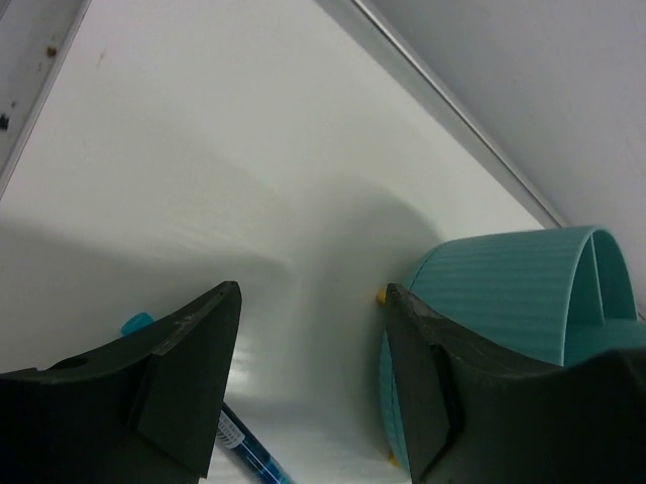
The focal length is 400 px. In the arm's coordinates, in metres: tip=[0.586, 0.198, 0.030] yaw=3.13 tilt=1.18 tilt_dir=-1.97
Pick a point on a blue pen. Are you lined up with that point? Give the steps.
Blue pen: pixel (234, 434)
Where the gripper would land if lowered straight down: (271, 292)
Error right in the picture ≈ -0.015 m
Error up in the picture ≈ -0.055 m
Picture right, in the arm's axes = (cos(yaw), sin(yaw)) = (cos(3.13), sin(3.13)) = (-1.000, 0.012)
Picture up, in the arm's axes = (-sin(yaw), cos(yaw)) = (-0.012, -1.000)
Move = error right × picture right + error up × picture up = -0.015 × (-1.000, 0.012) + (-0.055) × (-0.012, -1.000) = (0.016, 0.055) m
Goal = tip + move = (0.586, 0.198) + (0.016, 0.055) = (0.602, 0.253) m
Length of the move = √(0.016² + 0.055²) = 0.057 m
Lined up (within 0.02 m)? 0.057 ≥ 0.02, so no
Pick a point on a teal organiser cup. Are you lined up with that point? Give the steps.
Teal organiser cup: pixel (548, 294)
Where the gripper would land if lowered straight down: (271, 292)
Error right in the picture ≈ 0.063 m
Error up in the picture ≈ -0.002 m
Picture right, in the arm's axes = (cos(yaw), sin(yaw)) = (cos(3.13), sin(3.13)) = (-1.000, 0.012)
Picture up, in the arm's axes = (-sin(yaw), cos(yaw)) = (-0.012, -1.000)
Move = error right × picture right + error up × picture up = 0.063 × (-1.000, 0.012) + (-0.002) × (-0.012, -1.000) = (-0.063, 0.003) m
Goal = tip + move = (0.586, 0.198) + (-0.063, 0.003) = (0.523, 0.201) m
Length of the move = √((-0.063)² + 0.003²) = 0.063 m
Lined up (within 0.02 m)? 0.063 ≥ 0.02, so no
